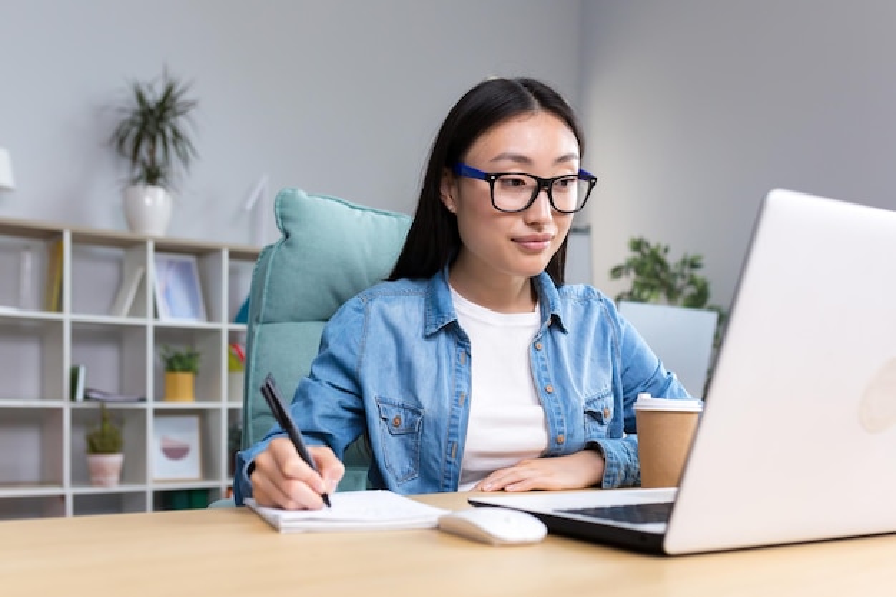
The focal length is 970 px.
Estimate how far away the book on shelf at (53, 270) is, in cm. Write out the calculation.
Endpoints: (56, 239), (52, 311)
True size ≈ 27.3 cm
Size in the image = √((56 - 52)² + (311 - 239)²) = 72 px
Distance from the camera = focal length · true size / size in the image = 970 · 27.3 / 72 = 367.8 cm
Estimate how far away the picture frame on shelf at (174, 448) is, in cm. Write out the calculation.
Endpoints: (177, 415), (177, 480)
True size ≈ 26.8 cm
Size in the image = 480 - 415 = 65 px
Distance from the camera = focal length · true size / size in the image = 970 · 26.8 / 65 = 399.9 cm
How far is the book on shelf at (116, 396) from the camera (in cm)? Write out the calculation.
Endpoints: (84, 392), (145, 400)
True size ≈ 23.3 cm
Size in the image = √((145 - 84)² + (400 - 392)²) = 62 px
Distance from the camera = focal length · true size / size in the image = 970 · 23.3 / 62 = 364.5 cm
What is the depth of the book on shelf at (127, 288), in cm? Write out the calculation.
Endpoints: (137, 266), (117, 316)
True size ≈ 21.3 cm
Size in the image = √((137 - 117)² + (316 - 266)²) = 54 px
Distance from the camera = focal length · true size / size in the image = 970 · 21.3 / 54 = 382.6 cm
